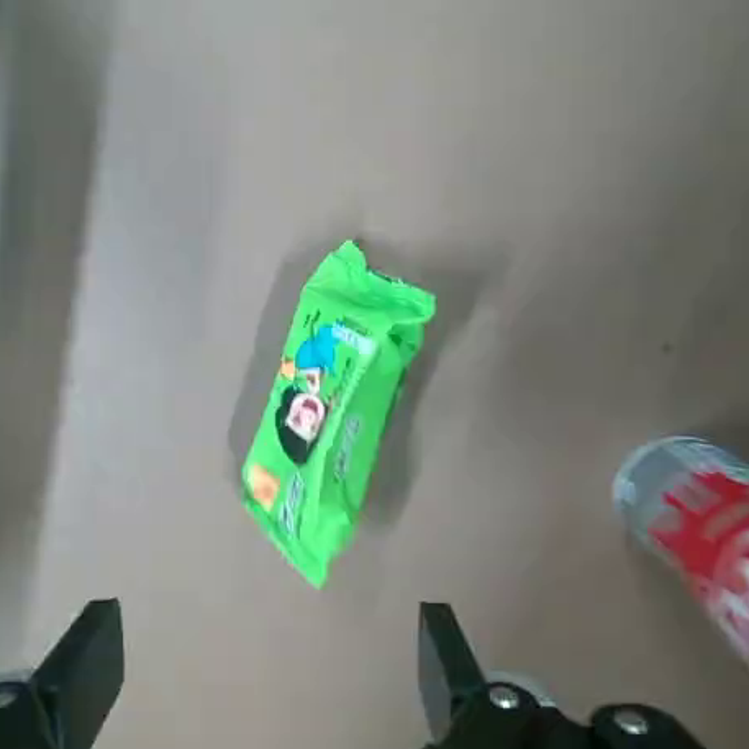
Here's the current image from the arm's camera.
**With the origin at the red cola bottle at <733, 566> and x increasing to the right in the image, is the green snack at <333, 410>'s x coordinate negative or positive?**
Negative.

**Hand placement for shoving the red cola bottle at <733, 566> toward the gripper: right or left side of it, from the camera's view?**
Right.

